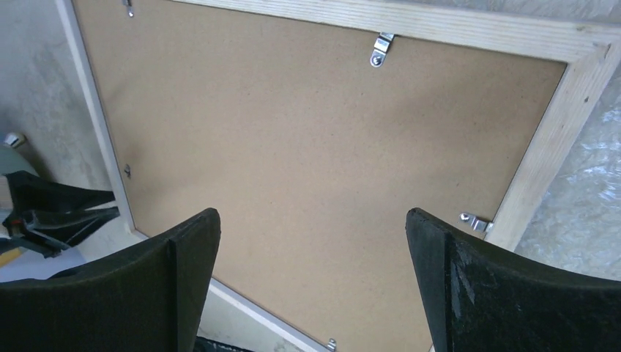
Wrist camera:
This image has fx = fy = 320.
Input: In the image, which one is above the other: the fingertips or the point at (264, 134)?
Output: the point at (264, 134)
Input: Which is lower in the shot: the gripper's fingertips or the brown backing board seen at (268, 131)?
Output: the gripper's fingertips
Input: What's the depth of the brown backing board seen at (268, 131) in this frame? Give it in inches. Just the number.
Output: 10.3
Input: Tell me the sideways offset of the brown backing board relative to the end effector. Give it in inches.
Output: 1.5 left
